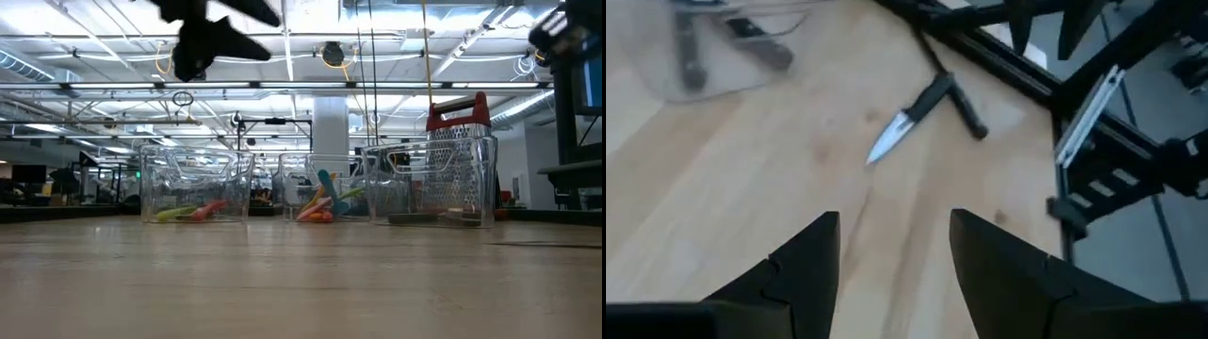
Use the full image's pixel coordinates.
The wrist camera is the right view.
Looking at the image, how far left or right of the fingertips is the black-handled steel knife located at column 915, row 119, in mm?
right: 52
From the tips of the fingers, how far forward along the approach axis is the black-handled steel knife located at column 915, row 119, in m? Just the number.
0.308
